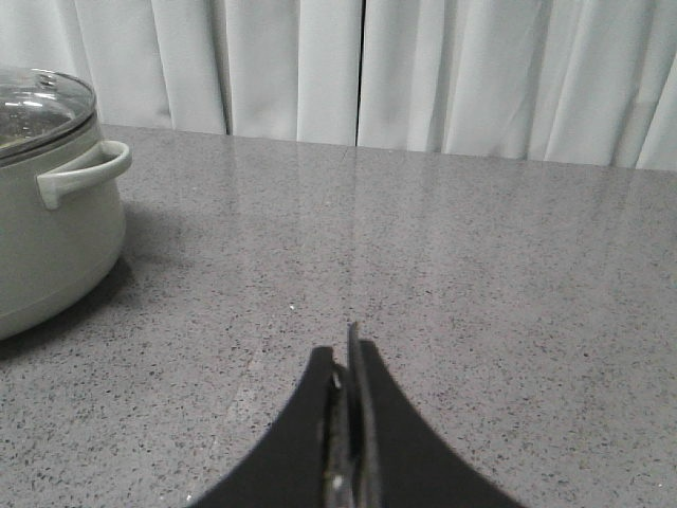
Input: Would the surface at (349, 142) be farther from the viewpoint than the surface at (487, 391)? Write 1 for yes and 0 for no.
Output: 1
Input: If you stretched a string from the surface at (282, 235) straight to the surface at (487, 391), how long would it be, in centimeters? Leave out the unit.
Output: 25.9
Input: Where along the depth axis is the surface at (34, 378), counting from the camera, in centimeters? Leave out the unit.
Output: 34.8
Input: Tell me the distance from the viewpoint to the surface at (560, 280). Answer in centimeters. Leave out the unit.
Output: 46.8
